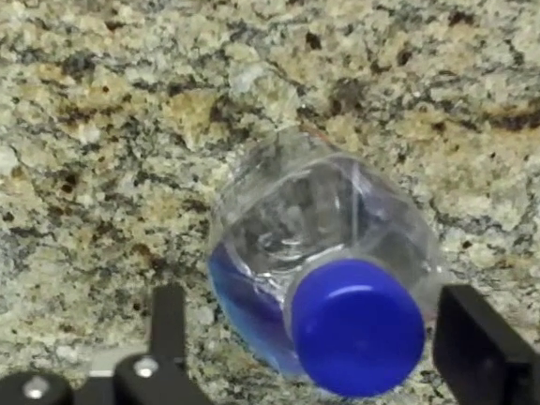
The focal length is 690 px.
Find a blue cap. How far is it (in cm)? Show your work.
Position in the image: (358, 327)
Edge pixels: (323, 265), (386, 391)
Apparent size = √((386 - 323)² + (391 - 265)²) = 141 px
Physical size ≈ 3.2 cm
Depth = focal length · physical size / apparent size = 690 · 3.2 / 141 = 15.7 cm
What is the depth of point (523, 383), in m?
0.126
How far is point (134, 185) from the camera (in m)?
0.331
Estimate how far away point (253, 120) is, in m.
0.320
